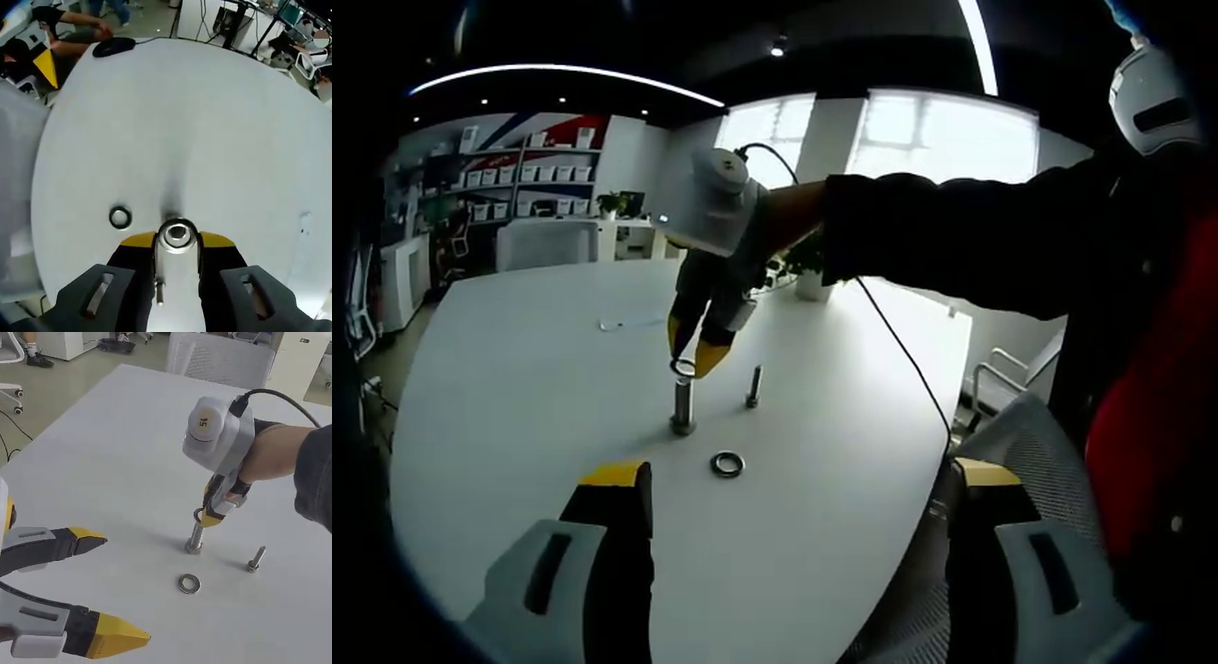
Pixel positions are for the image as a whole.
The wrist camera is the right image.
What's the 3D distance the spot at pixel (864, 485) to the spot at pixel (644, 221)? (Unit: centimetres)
Close to 317 cm.

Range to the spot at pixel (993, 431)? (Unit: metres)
Its depth is about 0.31 m.

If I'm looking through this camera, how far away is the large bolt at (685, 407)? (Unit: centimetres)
Estimated at 30 cm.

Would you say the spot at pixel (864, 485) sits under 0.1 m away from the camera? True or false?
false

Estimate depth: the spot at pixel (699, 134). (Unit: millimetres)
Close to 3951 mm.

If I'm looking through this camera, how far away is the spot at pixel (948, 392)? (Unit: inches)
Looks like 24 in.

